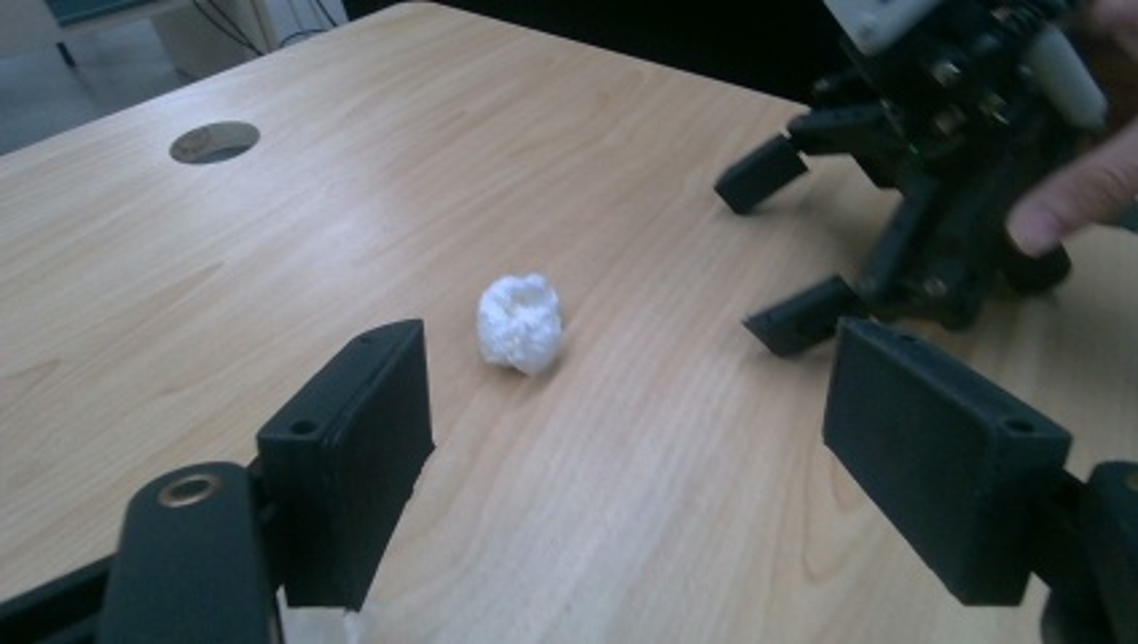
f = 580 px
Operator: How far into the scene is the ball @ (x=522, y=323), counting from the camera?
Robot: About 0.213 m
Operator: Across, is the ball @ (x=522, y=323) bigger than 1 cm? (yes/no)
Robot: Yes
